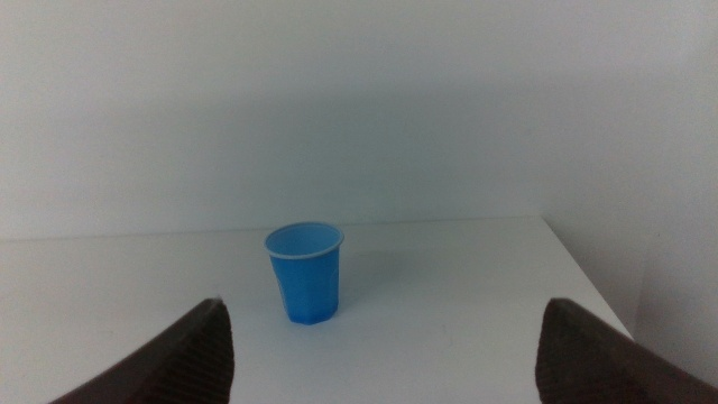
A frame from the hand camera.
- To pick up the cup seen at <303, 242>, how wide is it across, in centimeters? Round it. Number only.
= 5
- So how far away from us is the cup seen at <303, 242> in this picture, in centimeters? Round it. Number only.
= 47
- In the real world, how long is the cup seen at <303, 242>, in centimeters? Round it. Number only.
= 9
